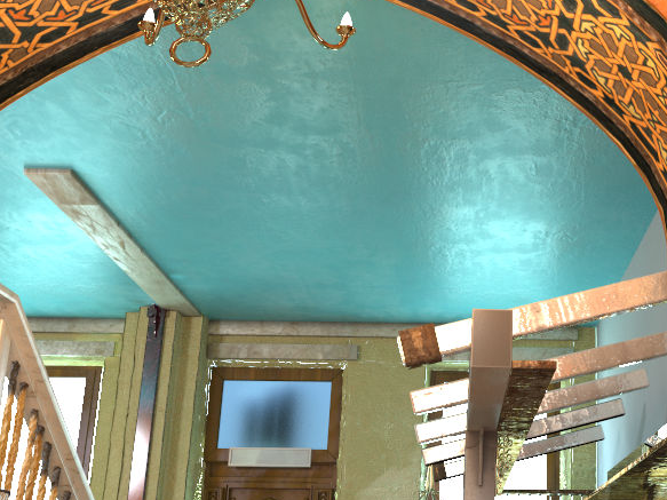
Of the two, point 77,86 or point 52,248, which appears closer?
point 77,86

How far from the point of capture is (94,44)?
5053 mm

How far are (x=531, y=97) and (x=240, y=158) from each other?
225 cm

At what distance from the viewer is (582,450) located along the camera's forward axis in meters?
10.6

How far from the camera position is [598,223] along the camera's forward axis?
802 centimetres

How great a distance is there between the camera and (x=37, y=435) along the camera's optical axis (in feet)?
21.9

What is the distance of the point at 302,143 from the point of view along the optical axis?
703 cm

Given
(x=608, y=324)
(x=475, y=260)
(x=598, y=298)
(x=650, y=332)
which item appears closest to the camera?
(x=598, y=298)

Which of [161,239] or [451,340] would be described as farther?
[161,239]

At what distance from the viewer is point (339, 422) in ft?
36.5

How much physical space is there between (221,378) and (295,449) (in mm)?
1234

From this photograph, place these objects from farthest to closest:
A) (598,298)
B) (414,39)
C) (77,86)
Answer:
1. (77,86)
2. (414,39)
3. (598,298)

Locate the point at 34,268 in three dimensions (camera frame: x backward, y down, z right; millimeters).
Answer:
(-10091, 204, -2837)

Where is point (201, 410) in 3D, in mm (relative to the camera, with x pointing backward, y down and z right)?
(-11326, 1824, -1438)

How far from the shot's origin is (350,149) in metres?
7.05

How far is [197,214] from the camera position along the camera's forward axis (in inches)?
333

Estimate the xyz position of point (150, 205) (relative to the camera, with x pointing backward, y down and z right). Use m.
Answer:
(-8.33, -0.34, -1.46)

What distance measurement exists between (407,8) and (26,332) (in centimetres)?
303

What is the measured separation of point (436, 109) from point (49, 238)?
431cm

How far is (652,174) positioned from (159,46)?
302 cm

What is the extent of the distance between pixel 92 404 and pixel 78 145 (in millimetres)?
5024

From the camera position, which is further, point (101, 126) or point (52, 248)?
point (52, 248)

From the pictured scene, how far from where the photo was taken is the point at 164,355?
10975 mm
